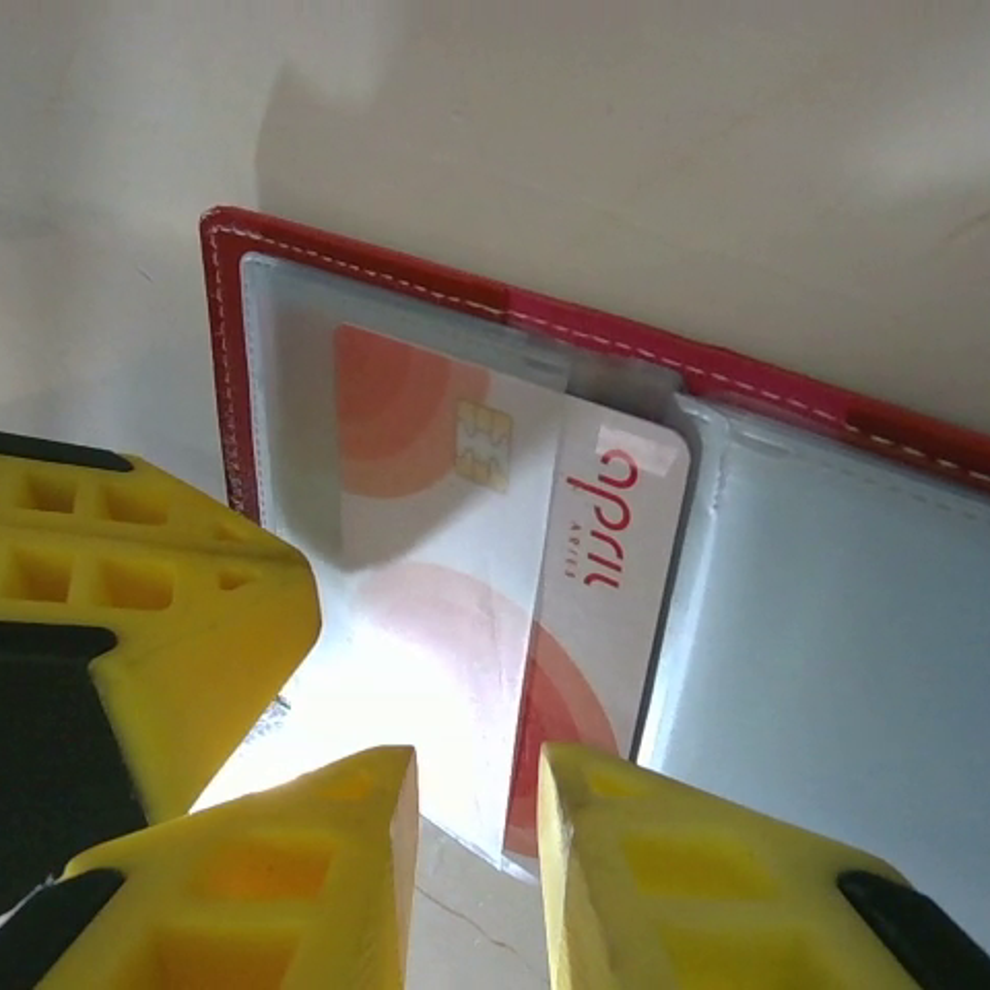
Question: Does the card holder at pixel (887,658) lie left or right of the jaws? Answer in JSON.
Answer: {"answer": "right"}

Question: Is it an upward or downward move in the gripper's image to point at the card holder at pixel (887,658)? Answer in JSON.
Answer: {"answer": "up"}

